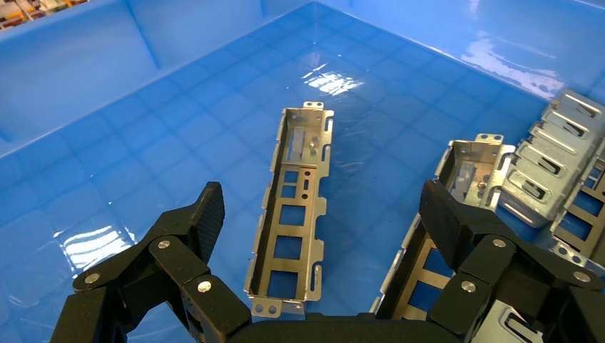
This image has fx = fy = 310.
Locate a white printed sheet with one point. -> I'd need a view that shows the white printed sheet, and this one doesn't.
How far apart are point (516, 56) and point (457, 161) in real space, point to point in mm? Tell me briefly. -> Around 116 mm.
Range to point (355, 155) in mm? Tell me briefly. -> 217 mm, roughly.
Find a shiny tabbed strip. Give the pixel, then the depth in mm. -> (549, 164), 184 mm
